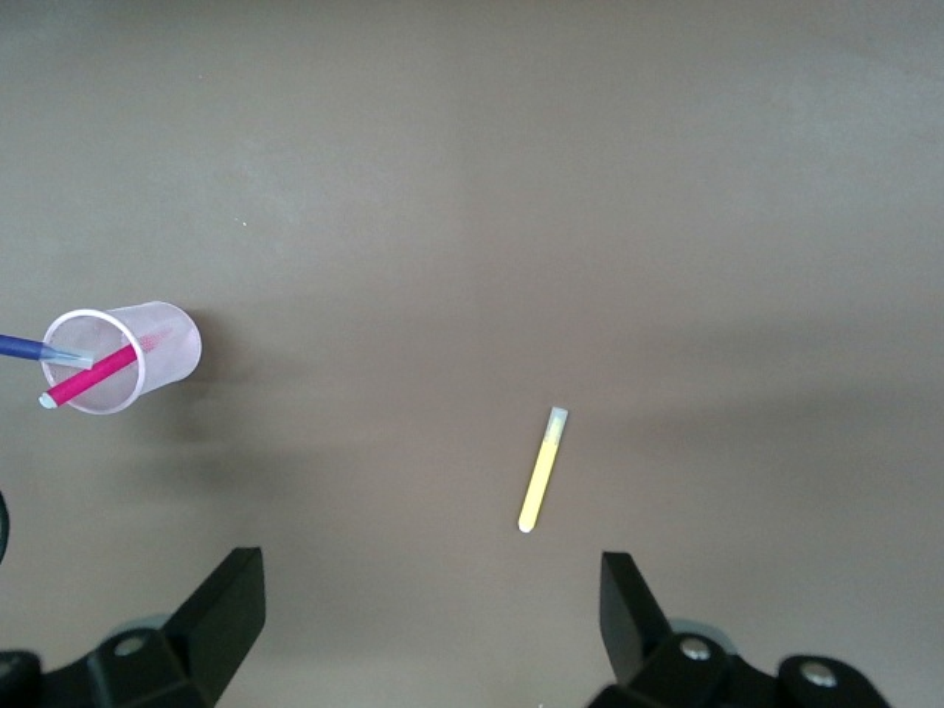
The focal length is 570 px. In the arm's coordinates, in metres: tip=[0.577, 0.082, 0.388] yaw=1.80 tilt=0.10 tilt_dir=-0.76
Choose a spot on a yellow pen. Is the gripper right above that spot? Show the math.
Yellow pen: at (539, 469)
Spot straight below the gripper: (494, 348)
Gap right in the image: about 0.043 m
Gap up in the image: about -0.123 m
Image right, in the arm's axes = (cos(yaw), sin(yaw)) = (cos(1.80), sin(1.80)) = (-0.227, 0.974)
Image up, in the arm's axes = (-sin(yaw), cos(yaw)) = (-0.974, -0.227)
Move = gap right * image right + gap up * image up = 0.043 * (-0.227, 0.974) + (-0.123) * (-0.974, -0.227) = (0.110, 0.070) m
New position = tip + move = (0.577, 0.082) + (0.110, 0.070) = (0.687, 0.152) m
Length of the move = sqrt(0.110^2 + 0.070^2) = 0.130 m
Lined up (within 0.02 m)? 0.130 >= 0.02, so no
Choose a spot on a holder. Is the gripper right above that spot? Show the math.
Holder: at (155, 345)
Spot straight below the gripper: (494, 348)
Gap right in the image: about -0.290 m
Gap up in the image: about 0.015 m
Image right, in the arm's axes = (cos(yaw), sin(yaw)) = (cos(1.80), sin(1.80)) = (-0.227, 0.974)
Image up, in the arm's axes = (-sin(yaw), cos(yaw)) = (-0.974, -0.227)
Move = gap right * image right + gap up * image up = -0.290 * (-0.227, 0.974) + 0.015 * (-0.974, -0.227) = (0.051, -0.286) m
New position = tip + move = (0.577, 0.082) + (0.051, -0.286) = (0.628, -0.204) m
Length of the move = sqrt(0.051^2 + (-0.286)^2) = 0.291 m
Lined up (within 0.02 m)? 0.291 >= 0.02, so no
